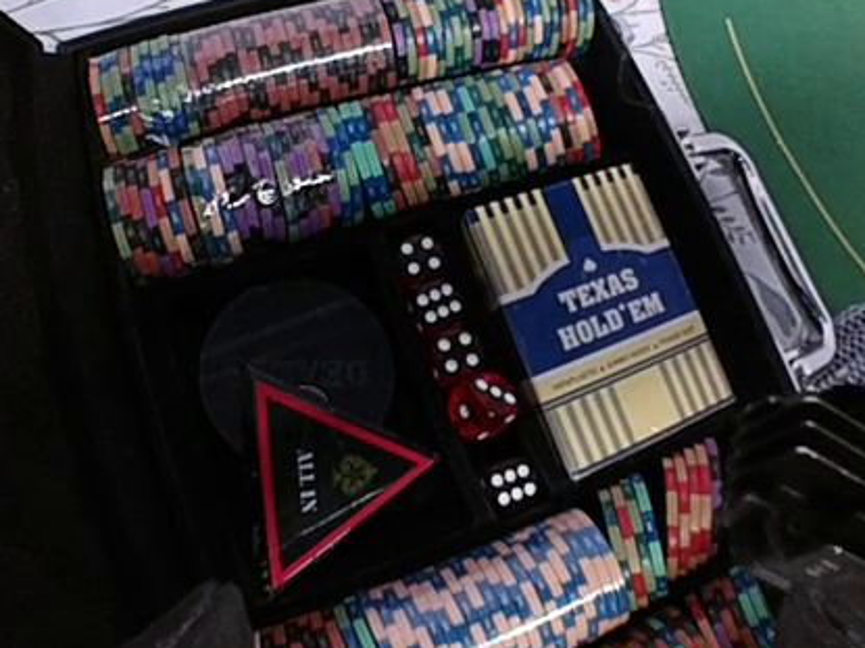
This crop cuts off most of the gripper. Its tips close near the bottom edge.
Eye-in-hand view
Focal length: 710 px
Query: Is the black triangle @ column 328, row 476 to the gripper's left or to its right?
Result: left
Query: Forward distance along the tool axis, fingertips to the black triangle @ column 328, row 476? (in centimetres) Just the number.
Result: 8.5
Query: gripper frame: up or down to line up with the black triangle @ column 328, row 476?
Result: down
